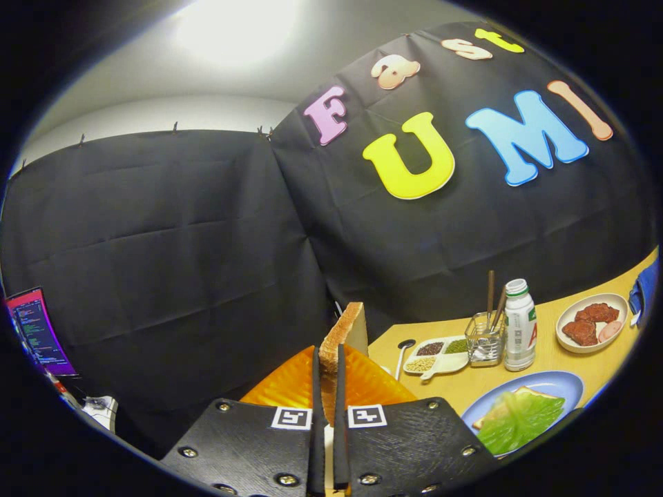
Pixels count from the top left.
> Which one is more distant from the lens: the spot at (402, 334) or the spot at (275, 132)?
The spot at (275, 132) is further away.
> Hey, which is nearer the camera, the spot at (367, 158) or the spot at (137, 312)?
That would be the spot at (137, 312).
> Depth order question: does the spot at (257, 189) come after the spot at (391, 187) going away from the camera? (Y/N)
Y
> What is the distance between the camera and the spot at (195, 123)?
1.315 meters from the camera.
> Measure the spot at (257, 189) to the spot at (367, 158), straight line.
It comes to 0.565 meters.
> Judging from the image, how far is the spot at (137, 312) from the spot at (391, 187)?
That's roughly 1.069 meters.
